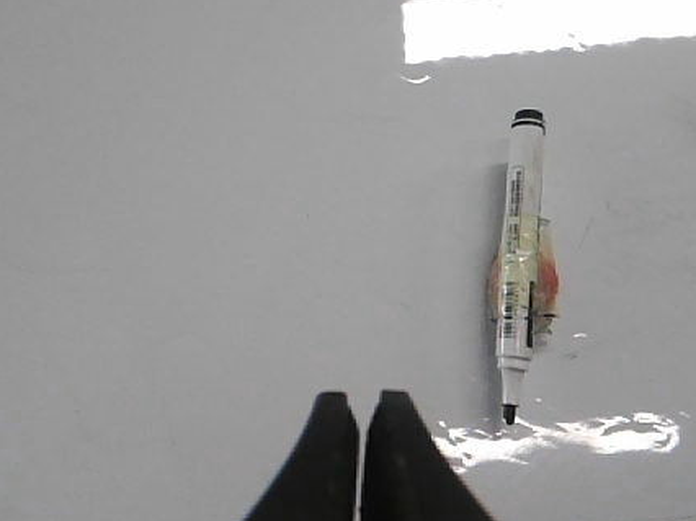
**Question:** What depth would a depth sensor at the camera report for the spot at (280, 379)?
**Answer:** 347 mm

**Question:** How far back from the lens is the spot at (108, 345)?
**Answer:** 353 mm

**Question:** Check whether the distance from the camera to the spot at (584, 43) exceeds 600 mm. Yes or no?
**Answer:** No

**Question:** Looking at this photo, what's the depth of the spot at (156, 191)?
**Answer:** 375 mm

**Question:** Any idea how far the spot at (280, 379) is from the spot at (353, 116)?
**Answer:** 130 mm

